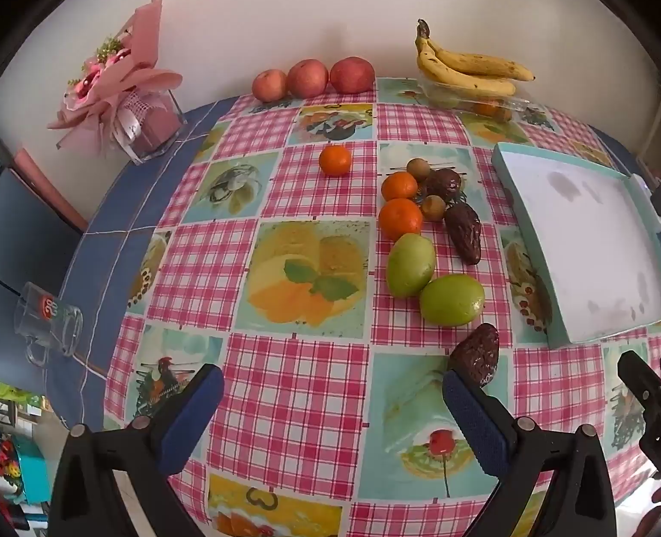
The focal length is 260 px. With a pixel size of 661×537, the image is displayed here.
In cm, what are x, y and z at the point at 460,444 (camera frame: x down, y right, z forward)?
(12.6, 9.6, 14.3)

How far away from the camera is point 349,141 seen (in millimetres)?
311

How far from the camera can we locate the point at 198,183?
0.332 meters

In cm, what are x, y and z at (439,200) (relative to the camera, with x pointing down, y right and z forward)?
(-6.4, 10.0, 22.3)

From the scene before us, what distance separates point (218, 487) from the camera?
0.476 feet

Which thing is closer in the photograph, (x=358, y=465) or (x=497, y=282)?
(x=358, y=465)

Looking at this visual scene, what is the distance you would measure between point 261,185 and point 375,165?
13.7 cm

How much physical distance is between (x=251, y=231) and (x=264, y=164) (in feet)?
0.361

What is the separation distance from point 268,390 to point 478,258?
0.205m

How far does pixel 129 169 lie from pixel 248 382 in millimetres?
566

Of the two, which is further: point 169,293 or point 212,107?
point 212,107

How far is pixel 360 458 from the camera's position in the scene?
150 mm

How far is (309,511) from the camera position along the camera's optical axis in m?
0.132

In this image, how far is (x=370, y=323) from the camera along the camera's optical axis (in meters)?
0.202

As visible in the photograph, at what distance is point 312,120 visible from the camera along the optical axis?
0.347 m

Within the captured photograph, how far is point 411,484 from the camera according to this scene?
5.27 inches

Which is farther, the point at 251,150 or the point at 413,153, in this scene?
the point at 251,150
